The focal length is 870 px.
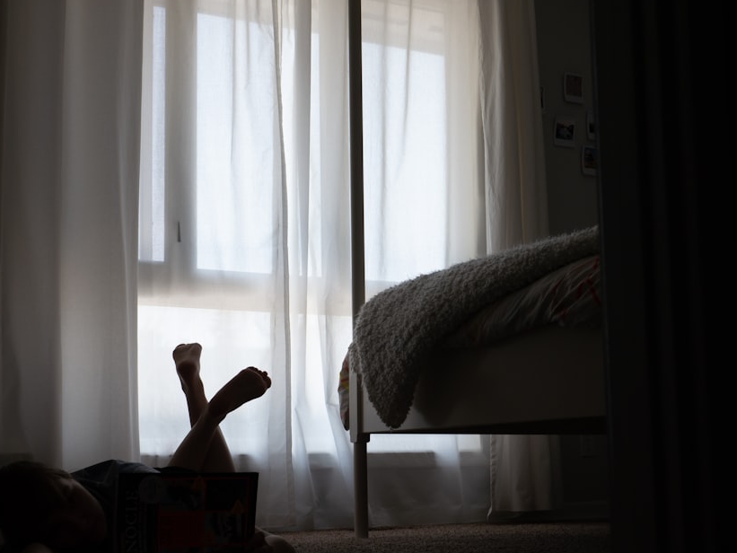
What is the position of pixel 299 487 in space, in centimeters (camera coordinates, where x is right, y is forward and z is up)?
(-19, 243, -59)

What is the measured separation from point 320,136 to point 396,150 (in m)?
0.26

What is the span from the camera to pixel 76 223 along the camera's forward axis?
2.35 metres

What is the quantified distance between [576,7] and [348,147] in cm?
122

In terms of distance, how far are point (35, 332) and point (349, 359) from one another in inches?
35.6

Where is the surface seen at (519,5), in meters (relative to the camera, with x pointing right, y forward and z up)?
(0.53, 3.02, 0.95)

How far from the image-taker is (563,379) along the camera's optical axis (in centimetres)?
123

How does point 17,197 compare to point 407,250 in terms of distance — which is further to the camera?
point 407,250

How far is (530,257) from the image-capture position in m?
1.34

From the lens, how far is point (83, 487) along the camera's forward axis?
1445mm

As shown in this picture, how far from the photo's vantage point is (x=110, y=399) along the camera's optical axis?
89.2 inches

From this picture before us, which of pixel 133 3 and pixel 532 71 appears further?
pixel 532 71

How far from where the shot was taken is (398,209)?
9.07 ft

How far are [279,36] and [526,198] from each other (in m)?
0.96

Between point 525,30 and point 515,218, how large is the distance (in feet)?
2.25

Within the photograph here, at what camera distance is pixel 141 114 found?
2463 millimetres

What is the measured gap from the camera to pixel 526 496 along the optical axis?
8.69 feet

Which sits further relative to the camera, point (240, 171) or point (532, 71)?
point (532, 71)

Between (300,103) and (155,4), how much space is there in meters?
0.50

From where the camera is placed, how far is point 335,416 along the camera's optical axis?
2510mm

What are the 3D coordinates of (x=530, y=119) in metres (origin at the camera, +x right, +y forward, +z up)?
(0.55, 2.95, 0.53)
